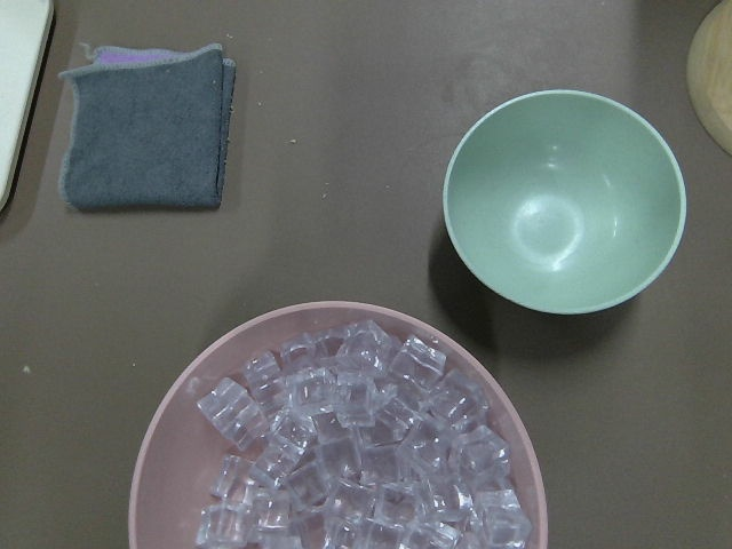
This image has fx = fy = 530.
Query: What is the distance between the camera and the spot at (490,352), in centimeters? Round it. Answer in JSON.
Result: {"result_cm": 35}
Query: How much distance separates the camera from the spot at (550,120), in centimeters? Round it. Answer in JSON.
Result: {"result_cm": 33}
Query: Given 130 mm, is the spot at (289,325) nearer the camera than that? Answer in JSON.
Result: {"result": false}
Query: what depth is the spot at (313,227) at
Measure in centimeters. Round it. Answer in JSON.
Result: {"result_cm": 38}
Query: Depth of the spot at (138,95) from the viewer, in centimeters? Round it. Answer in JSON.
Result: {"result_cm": 41}
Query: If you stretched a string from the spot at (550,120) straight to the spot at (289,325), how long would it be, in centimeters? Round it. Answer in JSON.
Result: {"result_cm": 21}
